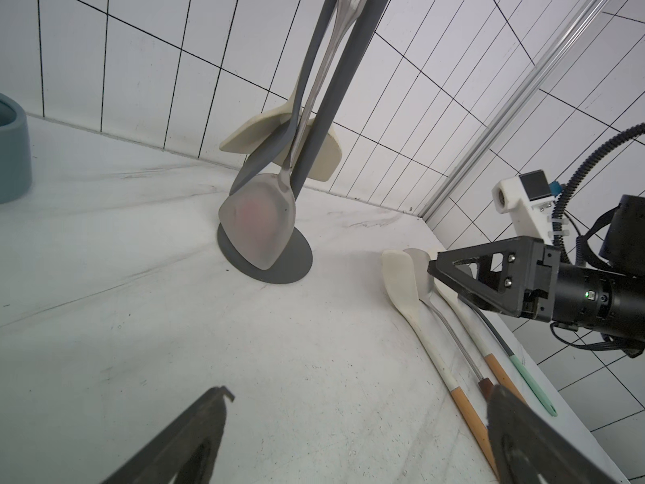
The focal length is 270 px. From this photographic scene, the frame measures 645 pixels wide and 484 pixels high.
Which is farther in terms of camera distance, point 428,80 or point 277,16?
point 428,80

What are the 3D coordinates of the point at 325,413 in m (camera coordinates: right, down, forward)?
(0.005, 0.164, 0.277)

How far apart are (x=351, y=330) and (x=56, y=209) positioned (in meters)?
0.346

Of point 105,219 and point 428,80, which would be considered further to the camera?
point 428,80

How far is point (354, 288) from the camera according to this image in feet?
1.433

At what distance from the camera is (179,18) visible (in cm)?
37.9

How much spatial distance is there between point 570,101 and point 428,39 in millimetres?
381

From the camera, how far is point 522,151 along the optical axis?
65.4cm

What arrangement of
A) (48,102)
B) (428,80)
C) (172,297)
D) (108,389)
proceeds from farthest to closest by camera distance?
(428,80) > (48,102) > (172,297) > (108,389)

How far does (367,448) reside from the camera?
0.271m

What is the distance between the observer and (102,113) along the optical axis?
42.1 cm

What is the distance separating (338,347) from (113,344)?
0.221 metres

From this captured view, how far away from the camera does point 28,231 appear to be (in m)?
0.268

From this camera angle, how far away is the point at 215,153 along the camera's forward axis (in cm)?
51.6

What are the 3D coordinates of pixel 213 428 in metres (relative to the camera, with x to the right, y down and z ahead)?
(-0.034, 0.055, 0.088)

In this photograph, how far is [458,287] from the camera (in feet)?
1.006

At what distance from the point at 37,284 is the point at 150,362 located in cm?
10.8

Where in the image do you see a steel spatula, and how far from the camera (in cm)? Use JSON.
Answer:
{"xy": [259, 226], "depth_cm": 33.8}
